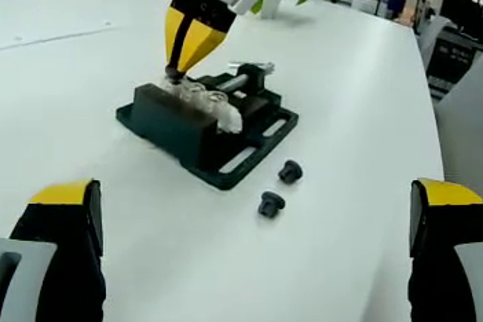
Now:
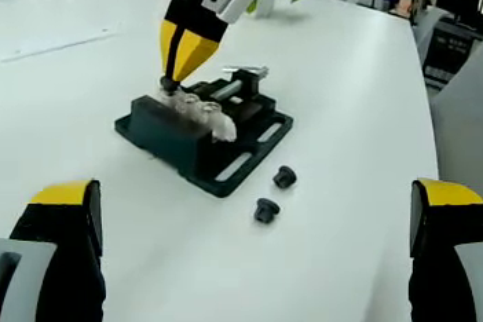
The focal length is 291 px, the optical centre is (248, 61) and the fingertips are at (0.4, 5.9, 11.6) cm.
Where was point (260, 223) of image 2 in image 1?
[264, 217]
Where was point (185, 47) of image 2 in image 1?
[192, 37]
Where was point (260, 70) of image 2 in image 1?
[266, 66]
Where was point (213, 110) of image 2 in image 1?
[219, 100]
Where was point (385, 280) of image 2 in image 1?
[385, 279]
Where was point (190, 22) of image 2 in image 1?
[199, 12]
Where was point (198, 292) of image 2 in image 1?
[200, 287]
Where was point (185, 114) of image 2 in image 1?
[189, 103]
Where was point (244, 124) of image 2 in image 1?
[248, 118]
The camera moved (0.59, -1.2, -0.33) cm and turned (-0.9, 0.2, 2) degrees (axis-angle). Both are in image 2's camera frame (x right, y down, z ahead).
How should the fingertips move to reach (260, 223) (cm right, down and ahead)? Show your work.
In image 1: (264, 217)
Lens distortion: too large to triangulate
Depth ≈ 19.9 cm
Right of the camera ≈ 0.9 cm
Down from the camera ≈ 12.4 cm
From the fingertips = (right, down, depth) − fingertips = (0.9, 12.4, 19.9) − (0.4, 5.9, 11.6) = (0.5, 6.5, 8.3) cm
Between the fingers? no
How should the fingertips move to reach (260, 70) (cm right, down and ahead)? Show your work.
In image 1: (266, 66)
Lens distortion: small
With the camera's turn undone = (266, 66) rotated by (0.9, -0.2, -2) degrees = (265, 61)
Shift in y = 61 − 70 = -9 px, too small to triangulate
Depth ≈ 37.2 cm
Right of the camera = (x − centre x) × depth ÷ focal length = (260 − 248) × 37.2 ÷ 291 = 1.5 cm
Down from the camera = (y − centre y) × depth ÷ focal length = (70 − 61) × 37.2 ÷ 291 = 1.2 cm
From the fingertips = (right, down, depth) − fingertips = (1.5, 1.2, 37.2) − (0.4, 5.9, 11.6) = (1.1, -4.7, 25.6) cm
Between the fingers? no
